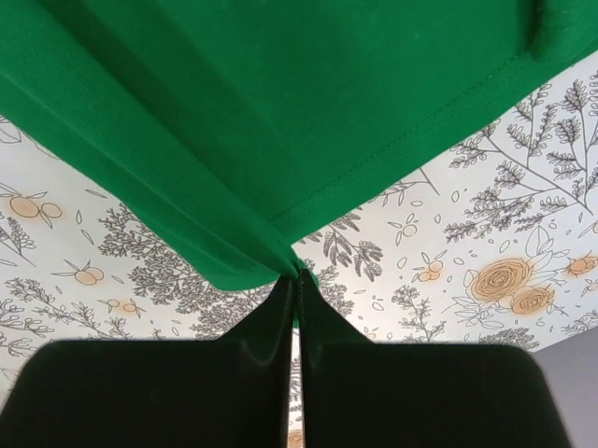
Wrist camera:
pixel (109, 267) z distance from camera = 19.1cm
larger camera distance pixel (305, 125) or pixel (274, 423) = pixel (305, 125)
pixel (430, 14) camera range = 13.3cm
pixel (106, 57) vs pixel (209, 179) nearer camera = pixel (106, 57)
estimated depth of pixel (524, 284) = 24.2cm
